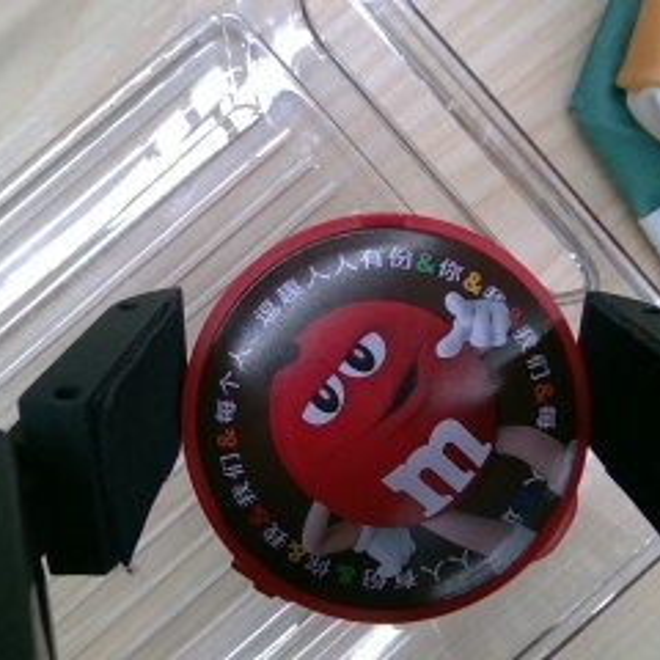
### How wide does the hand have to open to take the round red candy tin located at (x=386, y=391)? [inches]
2.2in

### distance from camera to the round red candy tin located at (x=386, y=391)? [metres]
0.081m

